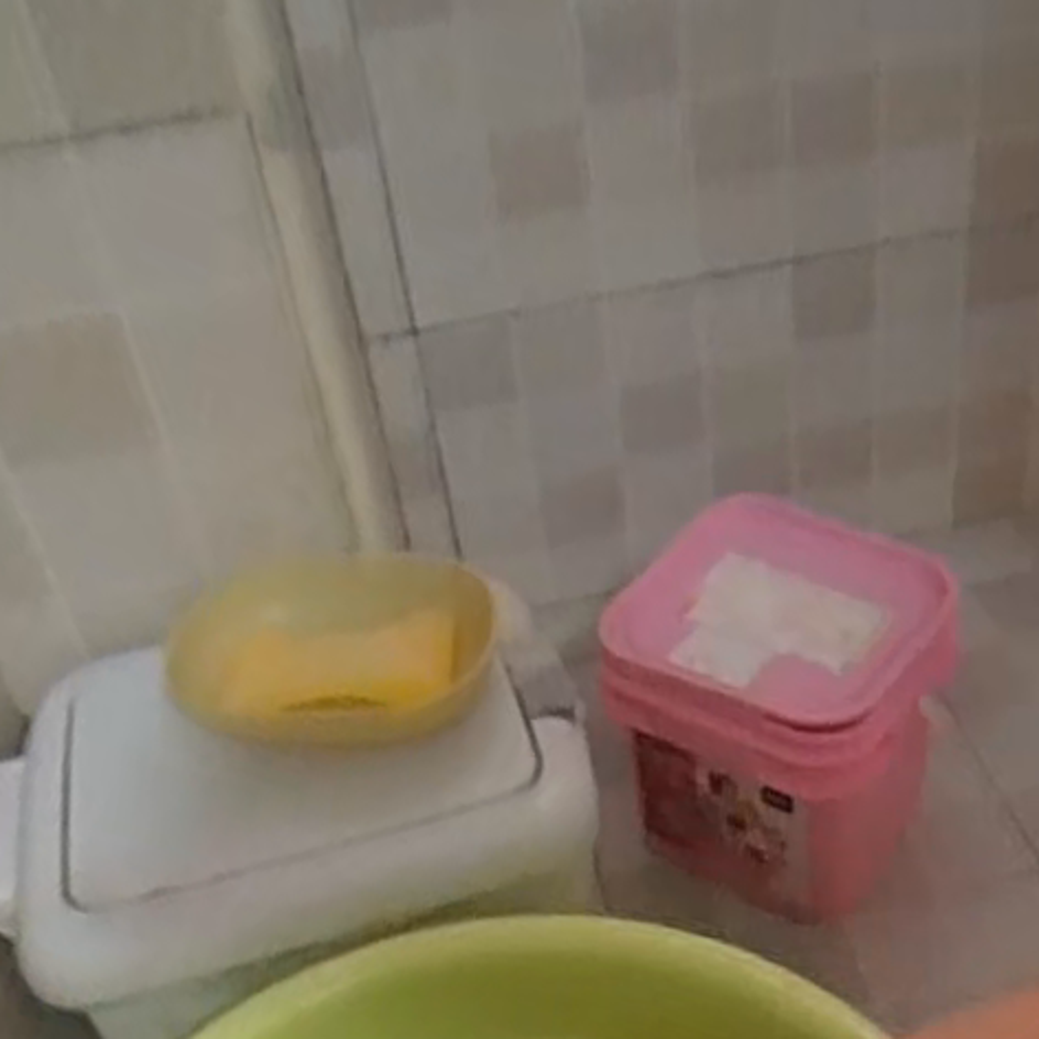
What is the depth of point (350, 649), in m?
0.624
